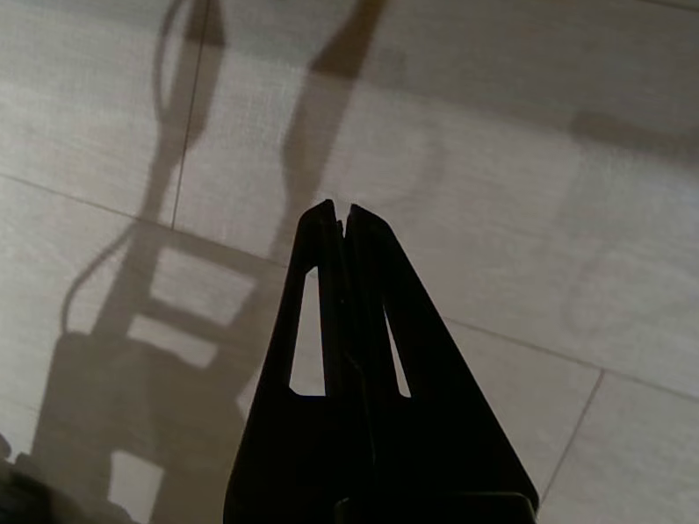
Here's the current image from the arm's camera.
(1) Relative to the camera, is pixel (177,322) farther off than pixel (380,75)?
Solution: yes
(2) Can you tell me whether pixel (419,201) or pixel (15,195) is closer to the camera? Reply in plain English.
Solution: Pixel (419,201) is closer.
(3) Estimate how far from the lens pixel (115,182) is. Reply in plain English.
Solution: About 37.8 centimetres from the camera.
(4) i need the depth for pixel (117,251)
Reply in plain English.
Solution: Looks like 39.4 centimetres.
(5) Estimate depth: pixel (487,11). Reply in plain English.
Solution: It's about 30.2 centimetres away.
